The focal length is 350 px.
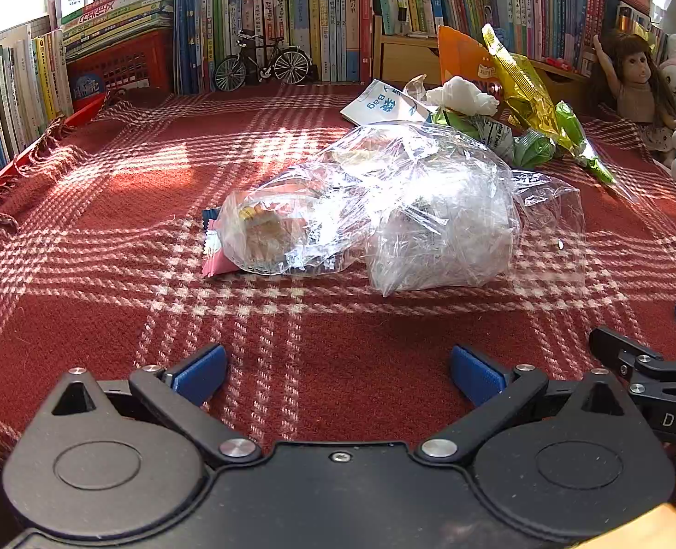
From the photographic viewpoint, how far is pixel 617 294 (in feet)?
0.568

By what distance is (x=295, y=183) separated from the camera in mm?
158

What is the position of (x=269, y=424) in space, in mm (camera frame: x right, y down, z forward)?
(-28, 61, 128)

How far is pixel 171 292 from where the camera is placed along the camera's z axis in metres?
0.176

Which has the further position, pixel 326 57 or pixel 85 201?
pixel 326 57

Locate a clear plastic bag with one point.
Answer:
(389, 214)

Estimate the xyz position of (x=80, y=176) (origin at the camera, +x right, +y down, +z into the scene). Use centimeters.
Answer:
(-28.3, -10.5, 28.7)

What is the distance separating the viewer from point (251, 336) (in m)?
0.159

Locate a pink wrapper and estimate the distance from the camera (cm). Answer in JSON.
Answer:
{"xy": [214, 260], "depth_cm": 18.8}

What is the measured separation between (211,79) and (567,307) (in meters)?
0.615

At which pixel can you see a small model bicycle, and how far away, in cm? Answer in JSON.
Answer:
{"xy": [262, 64], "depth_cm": 52.1}

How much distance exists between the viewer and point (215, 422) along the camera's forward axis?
0.070m

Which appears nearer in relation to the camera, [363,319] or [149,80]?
[363,319]

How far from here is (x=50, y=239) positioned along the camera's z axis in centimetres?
20.7

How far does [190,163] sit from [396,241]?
23.2 centimetres

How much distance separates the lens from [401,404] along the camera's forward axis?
135 mm

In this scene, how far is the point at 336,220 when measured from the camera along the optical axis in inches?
5.94

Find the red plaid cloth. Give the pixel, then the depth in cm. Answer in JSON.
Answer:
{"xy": [112, 233], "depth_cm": 21.6}

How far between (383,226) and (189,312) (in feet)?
0.353

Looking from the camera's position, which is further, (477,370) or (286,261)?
(286,261)

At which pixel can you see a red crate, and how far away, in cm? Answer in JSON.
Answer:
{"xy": [117, 67], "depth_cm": 44.7}

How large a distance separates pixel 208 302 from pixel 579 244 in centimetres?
25.4
